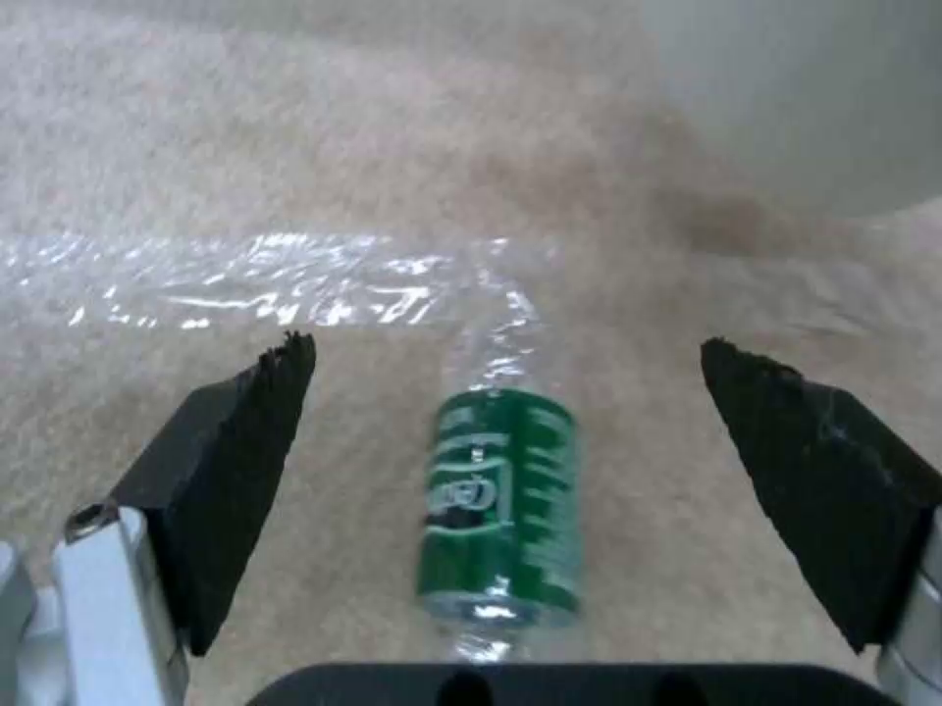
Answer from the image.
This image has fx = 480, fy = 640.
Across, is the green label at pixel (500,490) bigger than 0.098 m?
no
